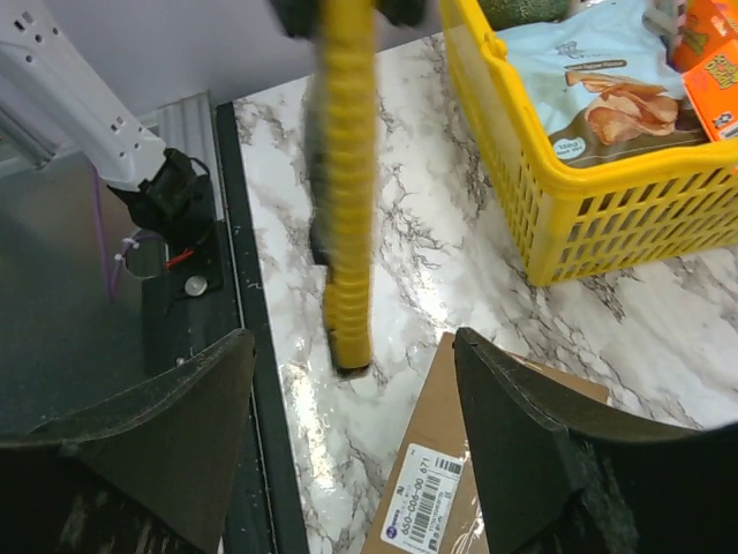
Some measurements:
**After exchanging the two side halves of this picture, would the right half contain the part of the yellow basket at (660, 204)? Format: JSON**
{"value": "no"}

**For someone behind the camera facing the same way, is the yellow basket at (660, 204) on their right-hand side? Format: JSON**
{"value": "yes"}

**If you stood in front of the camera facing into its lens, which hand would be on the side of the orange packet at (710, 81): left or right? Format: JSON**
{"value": "left"}

